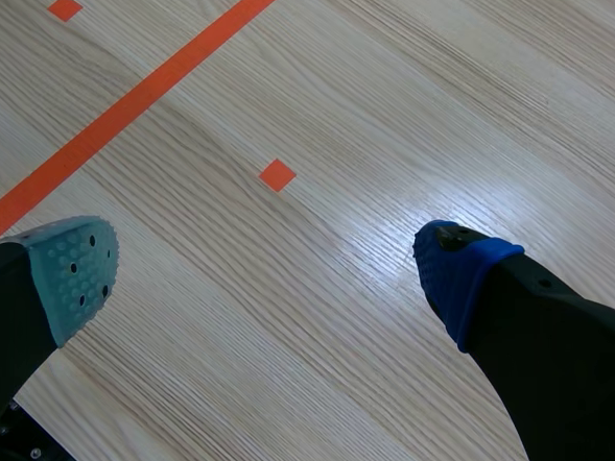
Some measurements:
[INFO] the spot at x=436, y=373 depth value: 0.27 meters.
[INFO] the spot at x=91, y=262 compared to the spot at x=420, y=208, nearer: The spot at x=91, y=262.
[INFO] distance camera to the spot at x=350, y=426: 0.26 meters.
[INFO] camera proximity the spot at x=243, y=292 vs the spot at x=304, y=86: The spot at x=243, y=292.
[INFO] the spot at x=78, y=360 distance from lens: 0.25 meters.
